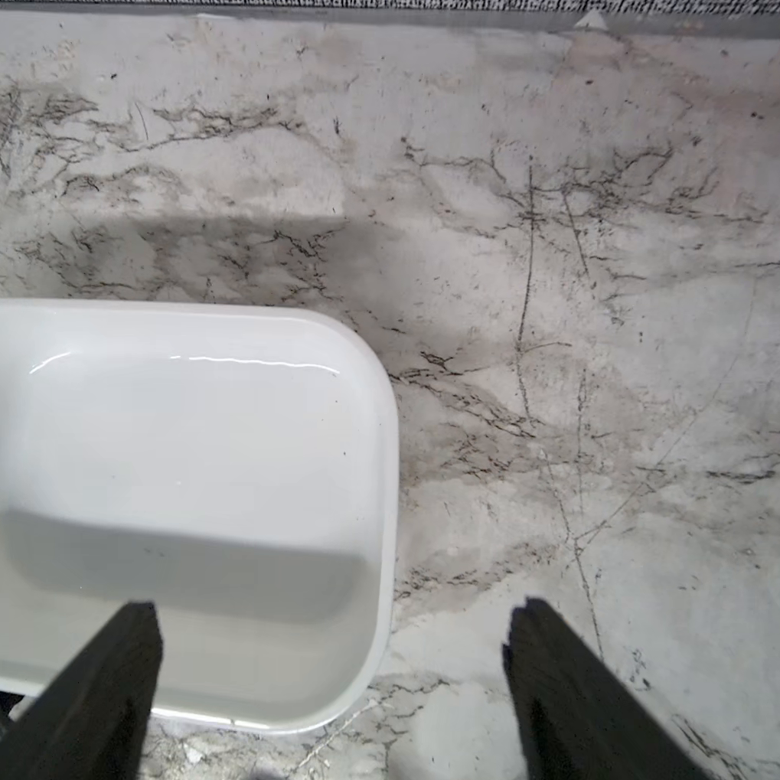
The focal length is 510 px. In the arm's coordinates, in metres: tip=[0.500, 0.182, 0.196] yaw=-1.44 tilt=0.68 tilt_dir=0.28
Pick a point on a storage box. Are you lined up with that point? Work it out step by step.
Storage box: at (134, 438)
Going straight down, the gripper lands at: (372, 541)
Offset right in the picture ≈ -0.141 m
Offset up in the picture ≈ 0.041 m
Picture right, in the arm's axes = (cos(yaw), sin(yaw)) = (cos(-1.44), sin(-1.44)) = (0.130, -0.991)
Picture up, in the arm's axes = (-sin(yaw), cos(yaw)) = (0.991, 0.130)
Move = offset right * picture right + offset up * picture up = -0.141 * (0.130, -0.991) + 0.041 * (0.991, 0.130) = (0.022, 0.145) m
New position = tip + move = (0.500, 0.182) + (0.022, 0.145) = (0.522, 0.327) m
Length of the move = sqrt(0.022^2 + 0.145^2) = 0.147 m
Lined up (within 0.02 m)? 0.147 >= 0.02, so no
